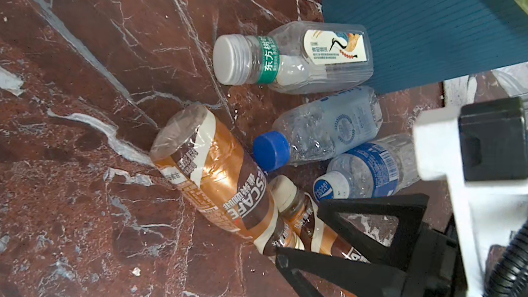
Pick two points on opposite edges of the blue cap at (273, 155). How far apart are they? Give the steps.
Actual span ≈ 3.1 cm
Edges: (264, 134), (279, 167)
Apparent span = √((279 − 264)² + (167 − 134)²) = 36 px
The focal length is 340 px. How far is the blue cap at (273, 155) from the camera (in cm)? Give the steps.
Depth = focal length × actual span ÷ apparent span = 340 × 3.1 ÷ 36 = 29.3 cm
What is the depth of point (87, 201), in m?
0.24
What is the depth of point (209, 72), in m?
0.32
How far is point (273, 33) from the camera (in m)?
0.32
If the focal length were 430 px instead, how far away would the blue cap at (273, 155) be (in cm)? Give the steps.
Depth = focal length × actual span ÷ apparent span = 430 × 3.1 ÷ 36 = 37.0 cm
